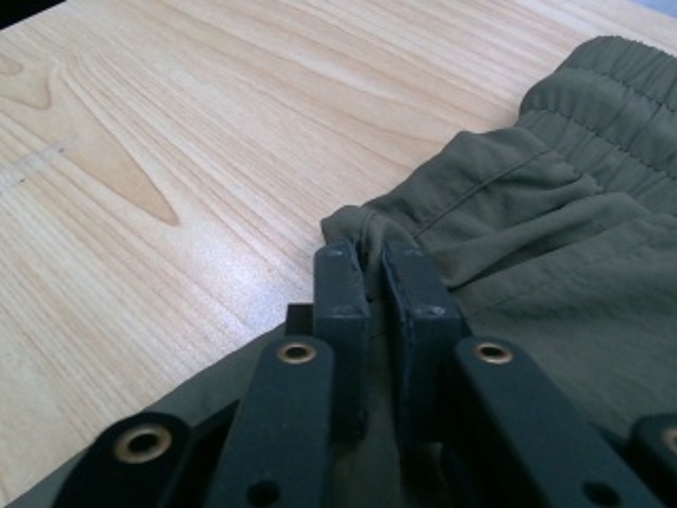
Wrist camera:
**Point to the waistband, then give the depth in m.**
x=663, y=96, 0.14 m

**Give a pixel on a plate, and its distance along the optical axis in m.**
I can't find the plate in this picture.

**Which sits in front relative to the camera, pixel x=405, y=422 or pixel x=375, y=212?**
pixel x=405, y=422

